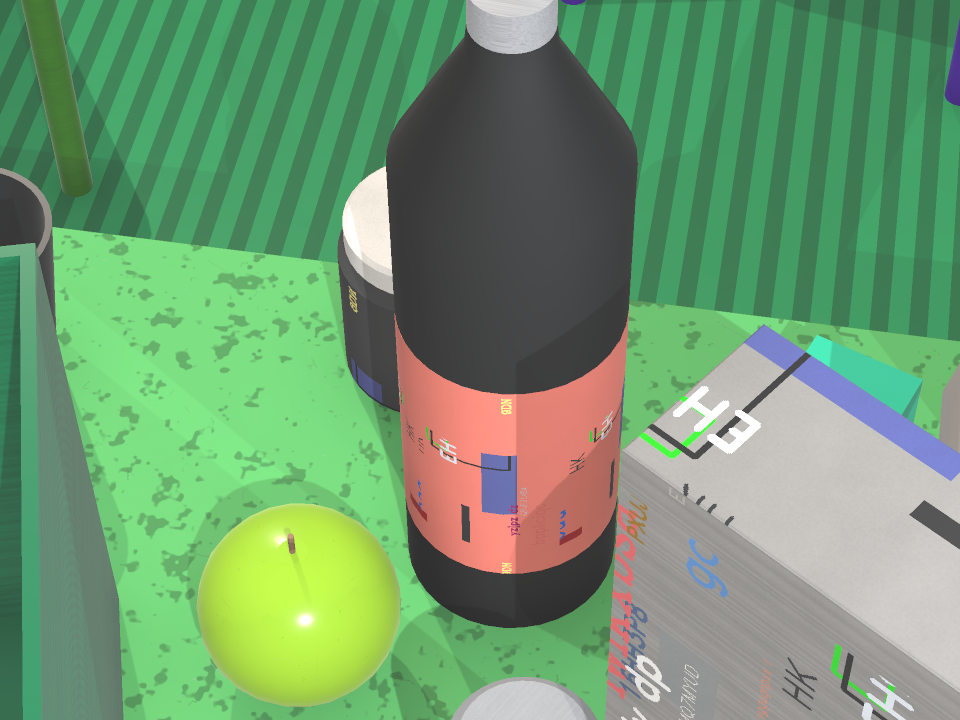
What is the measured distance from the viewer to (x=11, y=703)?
0.926 meters

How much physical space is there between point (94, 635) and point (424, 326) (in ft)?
0.556

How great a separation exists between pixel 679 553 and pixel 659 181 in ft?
4.722

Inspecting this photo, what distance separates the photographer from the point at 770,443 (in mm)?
613

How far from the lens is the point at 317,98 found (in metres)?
2.116

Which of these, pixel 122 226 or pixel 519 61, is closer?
pixel 519 61

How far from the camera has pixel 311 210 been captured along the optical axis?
202.5 centimetres

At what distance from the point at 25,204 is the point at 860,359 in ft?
1.205

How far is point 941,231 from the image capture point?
6.567ft

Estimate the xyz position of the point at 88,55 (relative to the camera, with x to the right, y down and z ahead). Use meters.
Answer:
(-0.369, -0.287, 2.156)

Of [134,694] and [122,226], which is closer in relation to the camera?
[134,694]

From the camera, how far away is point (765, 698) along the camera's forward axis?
25.11 inches

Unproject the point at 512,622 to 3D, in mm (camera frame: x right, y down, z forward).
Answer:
(13, 109, 947)

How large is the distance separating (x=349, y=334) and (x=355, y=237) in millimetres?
59

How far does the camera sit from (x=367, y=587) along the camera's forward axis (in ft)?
2.912

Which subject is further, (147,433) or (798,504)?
(147,433)

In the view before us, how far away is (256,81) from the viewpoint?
2.131 m
